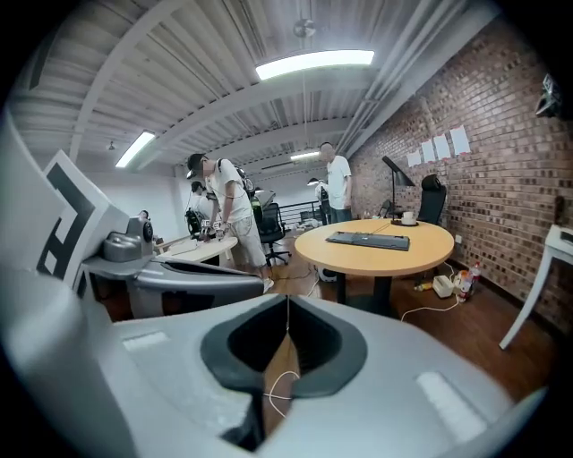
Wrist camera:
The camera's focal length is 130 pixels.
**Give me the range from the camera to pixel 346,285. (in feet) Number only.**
4.7

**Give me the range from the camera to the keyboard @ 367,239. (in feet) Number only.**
2.1

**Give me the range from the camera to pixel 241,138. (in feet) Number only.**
10.3

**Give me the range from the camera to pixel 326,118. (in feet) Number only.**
9.1

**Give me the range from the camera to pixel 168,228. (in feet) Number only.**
10.1

